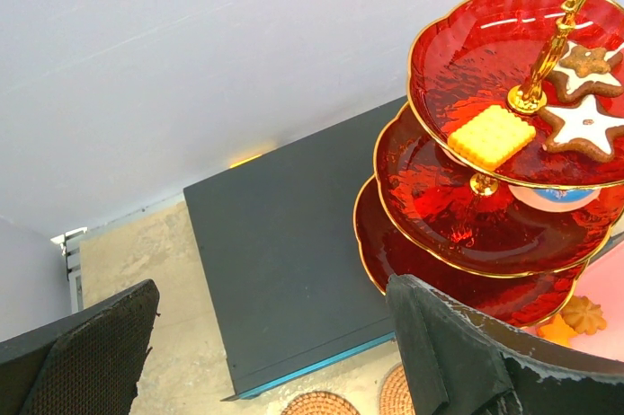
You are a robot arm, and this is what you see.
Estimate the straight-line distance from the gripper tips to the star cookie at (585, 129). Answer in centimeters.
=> 20.4
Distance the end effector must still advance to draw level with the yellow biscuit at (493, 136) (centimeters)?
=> 10.7
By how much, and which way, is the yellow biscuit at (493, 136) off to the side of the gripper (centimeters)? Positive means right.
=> 12.3
